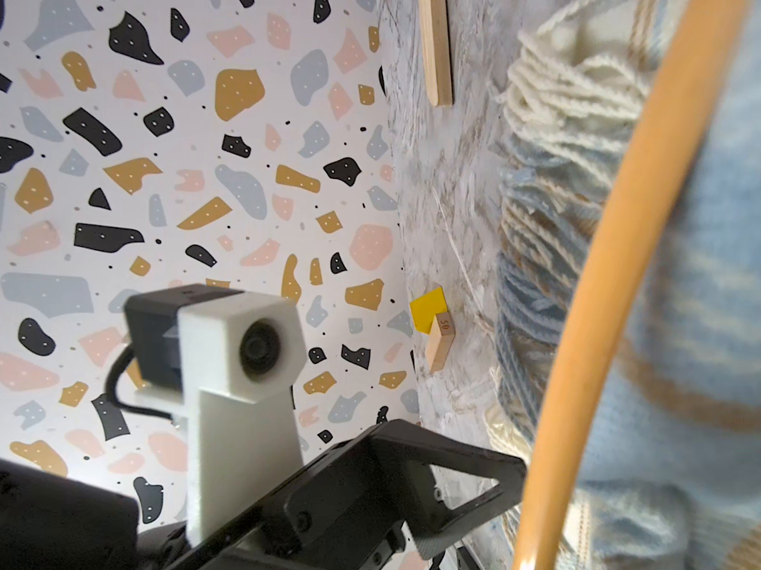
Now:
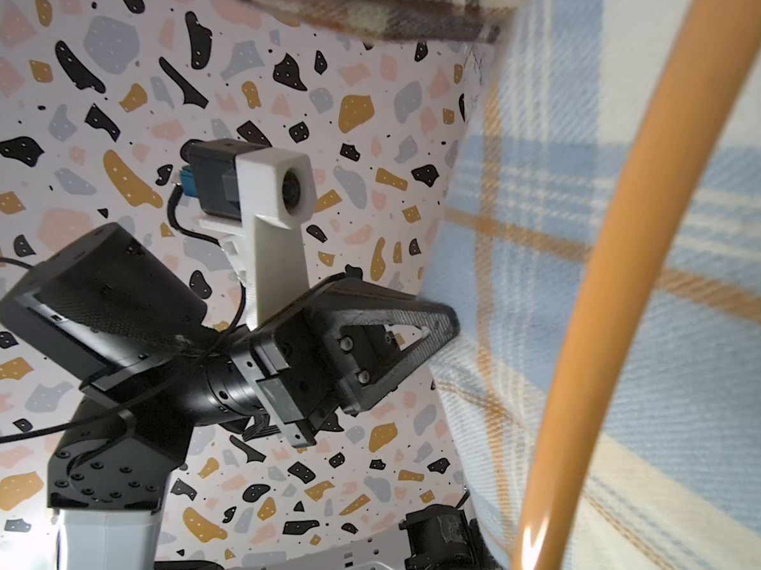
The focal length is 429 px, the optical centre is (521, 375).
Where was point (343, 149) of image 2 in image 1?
[227, 143]
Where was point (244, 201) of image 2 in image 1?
moved
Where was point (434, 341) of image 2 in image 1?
moved
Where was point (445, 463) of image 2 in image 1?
hidden
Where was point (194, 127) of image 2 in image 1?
out of view
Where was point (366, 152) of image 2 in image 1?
[258, 145]
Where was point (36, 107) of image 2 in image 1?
out of view
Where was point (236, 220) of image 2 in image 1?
moved
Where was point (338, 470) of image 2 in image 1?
hidden
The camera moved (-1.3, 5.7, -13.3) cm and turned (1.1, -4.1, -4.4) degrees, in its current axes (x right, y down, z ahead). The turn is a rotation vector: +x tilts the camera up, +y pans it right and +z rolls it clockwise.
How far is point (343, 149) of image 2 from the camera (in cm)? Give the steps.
Match in image 1: (227, 143)
Lens distortion: small, but non-square pixels can throw off triangulation
Depth by eye ≈ 65.9 cm
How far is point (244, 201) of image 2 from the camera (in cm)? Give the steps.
Match in image 1: it moved, so can't triangulate
Depth by eye ≈ 21.0 cm
